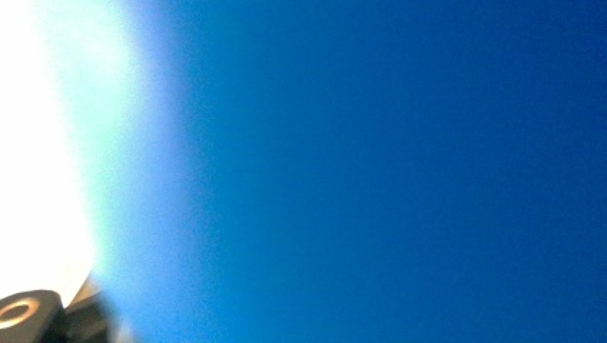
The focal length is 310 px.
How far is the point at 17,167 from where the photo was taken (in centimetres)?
31.3

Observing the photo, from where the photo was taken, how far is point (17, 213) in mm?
297

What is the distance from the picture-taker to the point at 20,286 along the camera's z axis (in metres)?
0.28

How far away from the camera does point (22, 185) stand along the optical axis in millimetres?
309
